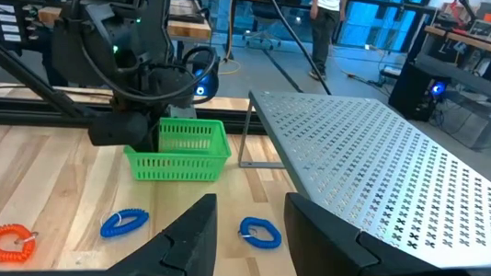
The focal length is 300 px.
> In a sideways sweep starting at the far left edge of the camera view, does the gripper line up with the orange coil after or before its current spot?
before
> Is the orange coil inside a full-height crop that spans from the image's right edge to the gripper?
no
